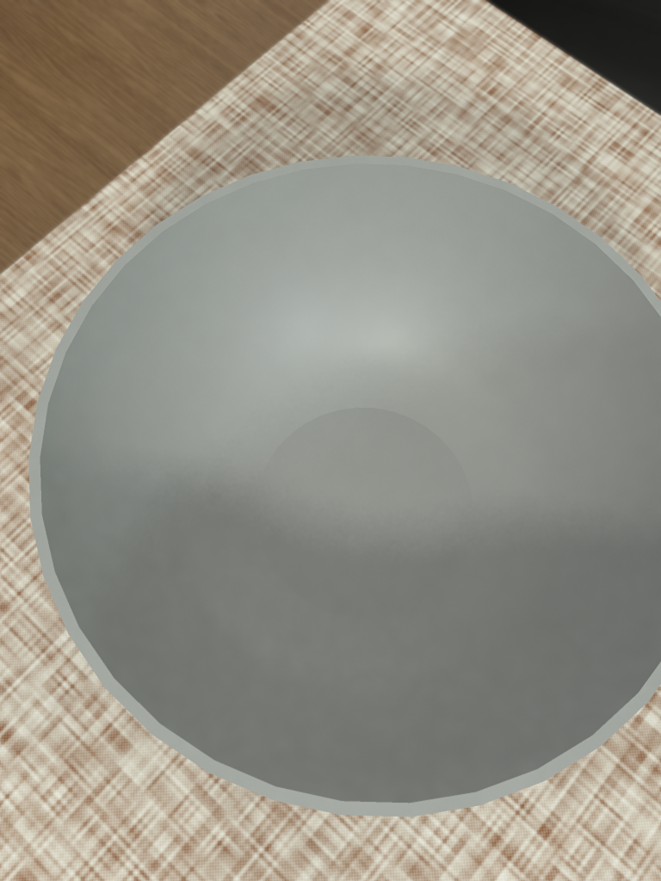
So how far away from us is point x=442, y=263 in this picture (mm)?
285 mm

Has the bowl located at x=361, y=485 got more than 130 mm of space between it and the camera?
Yes

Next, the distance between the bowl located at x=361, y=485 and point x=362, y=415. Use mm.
26 mm

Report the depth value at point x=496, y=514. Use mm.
290 mm

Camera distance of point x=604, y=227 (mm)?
337 mm

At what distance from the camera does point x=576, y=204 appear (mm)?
341 mm

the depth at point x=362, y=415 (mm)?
304 mm

